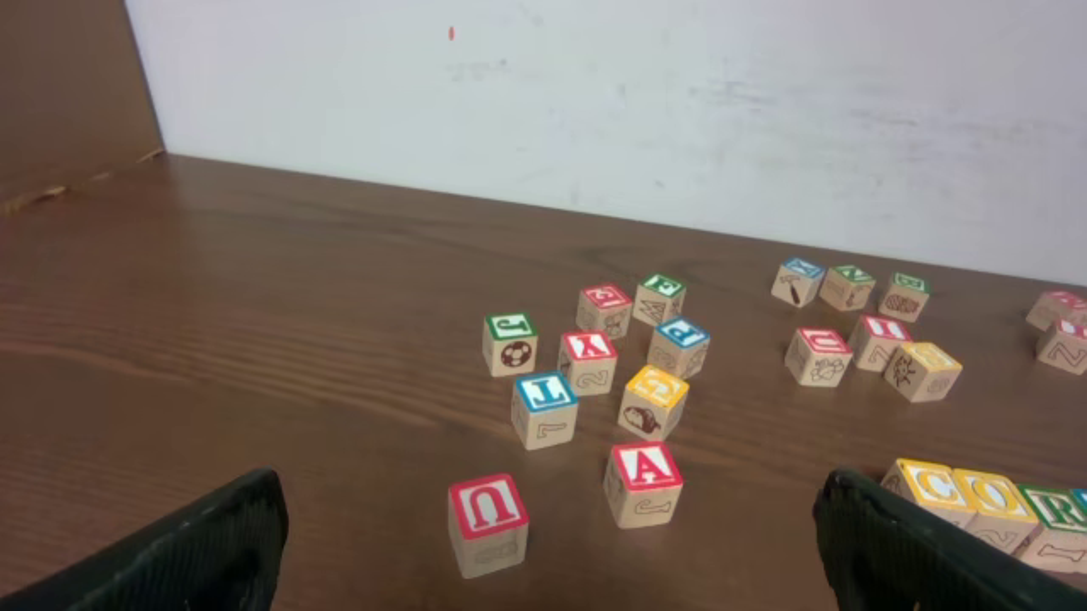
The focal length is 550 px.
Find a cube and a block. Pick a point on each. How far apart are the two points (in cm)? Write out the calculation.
Cube: at (654, 397), depth ≈ 32.2 cm
Block: at (488, 516), depth ≈ 24.6 cm
Offset across the image ≈ 9.8 cm
Depth offset = 32.2 − 24.6 = 7.6 cm
Straight-line distance = √(offset across the image² + depth offset²) = √(9.8² + 7.6²) = 12.4 cm
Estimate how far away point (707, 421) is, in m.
0.354
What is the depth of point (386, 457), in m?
0.305
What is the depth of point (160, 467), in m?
0.285
